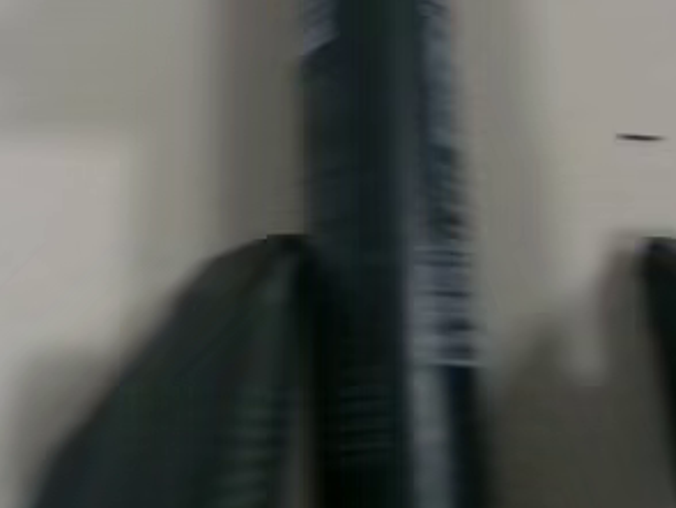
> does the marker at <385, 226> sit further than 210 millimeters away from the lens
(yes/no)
No
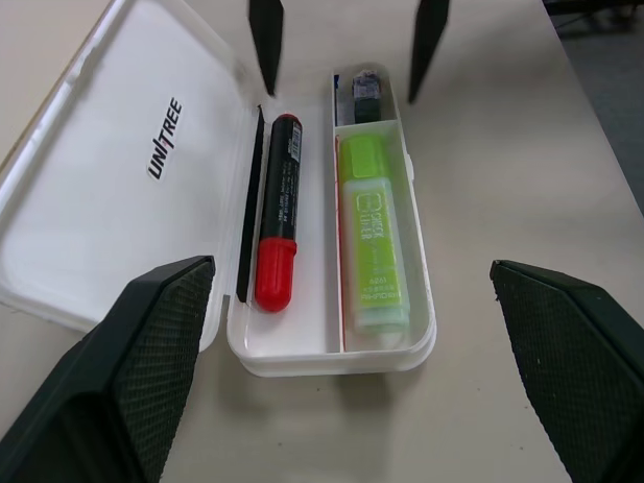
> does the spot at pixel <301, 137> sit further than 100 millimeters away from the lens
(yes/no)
Yes
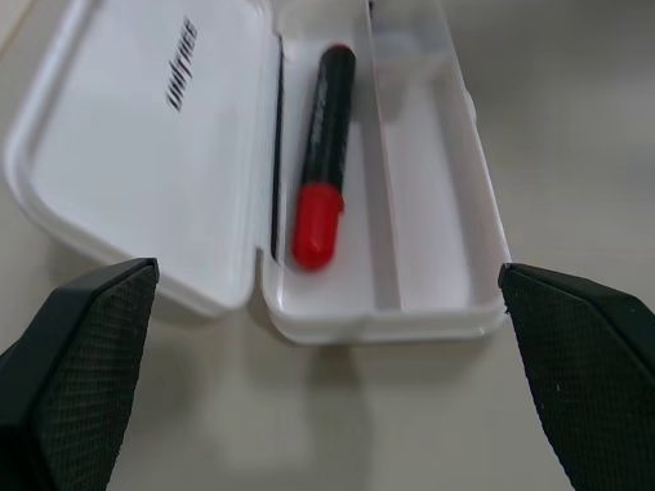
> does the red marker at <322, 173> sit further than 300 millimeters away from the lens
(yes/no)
No
